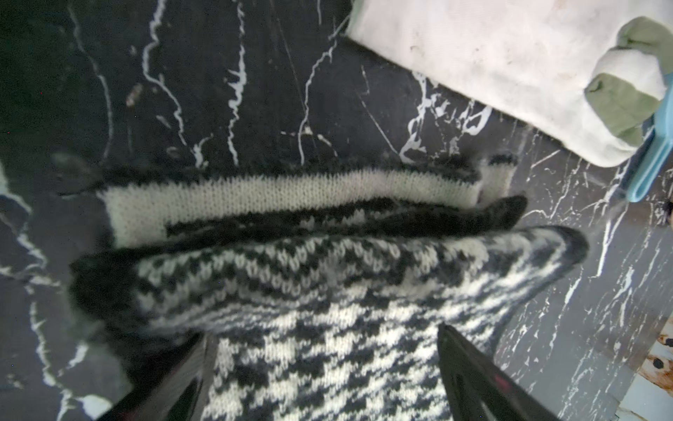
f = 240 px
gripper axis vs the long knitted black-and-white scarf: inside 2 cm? no
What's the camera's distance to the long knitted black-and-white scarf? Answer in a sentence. It's about 8.4 cm away.
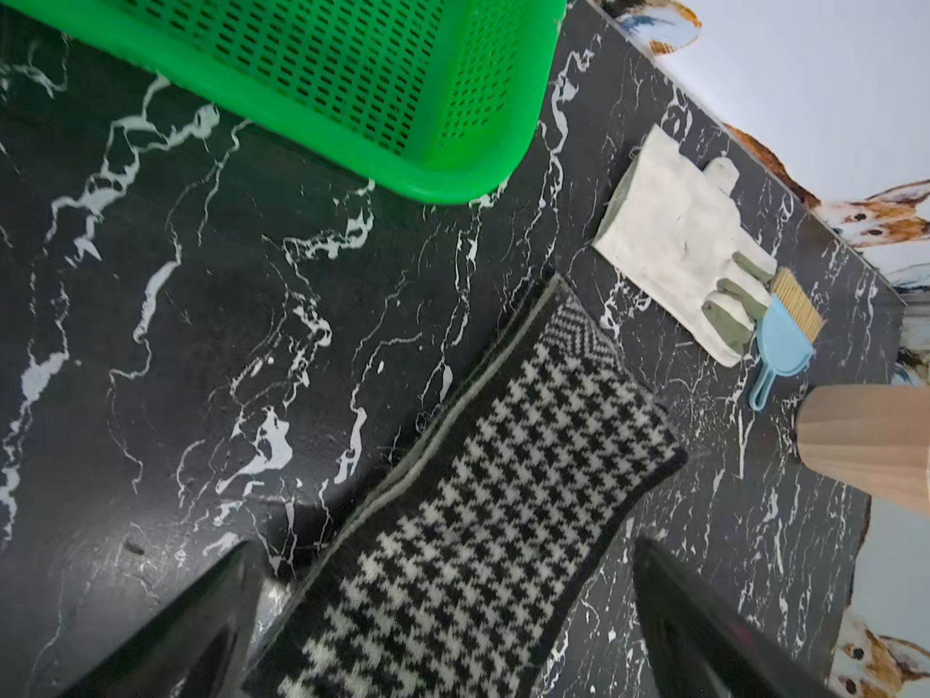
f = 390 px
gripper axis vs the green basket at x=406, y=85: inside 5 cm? no
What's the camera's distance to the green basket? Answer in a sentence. It's about 27.9 cm away.
